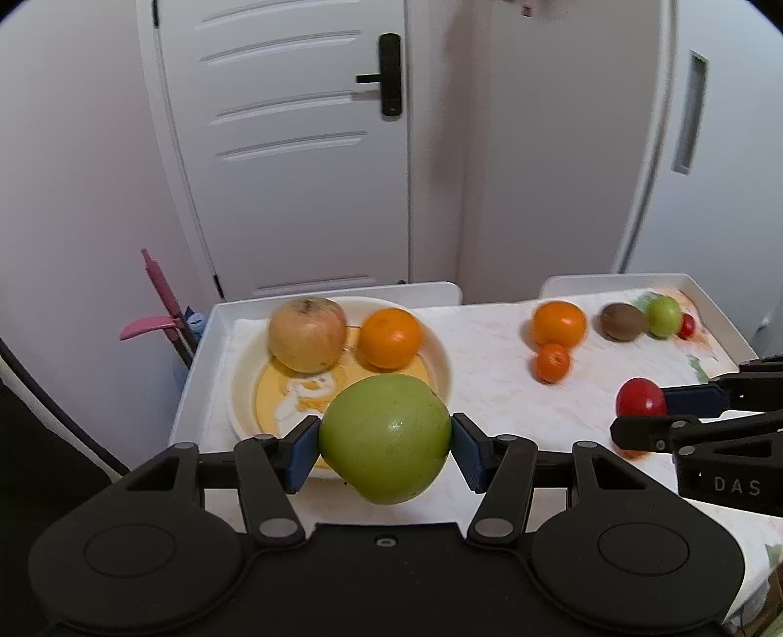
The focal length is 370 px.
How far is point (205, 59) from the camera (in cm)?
75.6
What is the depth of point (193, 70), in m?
0.77
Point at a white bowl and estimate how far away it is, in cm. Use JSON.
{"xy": [357, 308], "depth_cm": 37.4}
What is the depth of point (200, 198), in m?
1.08
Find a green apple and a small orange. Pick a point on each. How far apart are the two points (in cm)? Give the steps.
Green apple: pixel (384, 434), depth ~ 12.5 cm
Small orange: pixel (553, 361), depth ~ 31.4 cm
Offset in the image plane ~ 15.5 cm
Depth offset = 31.4 - 12.5 = 18.9 cm
Straight-line distance = sqrt(offset in the image plane**2 + depth offset**2) = sqrt(15.5**2 + 18.9**2) = 24.4 cm
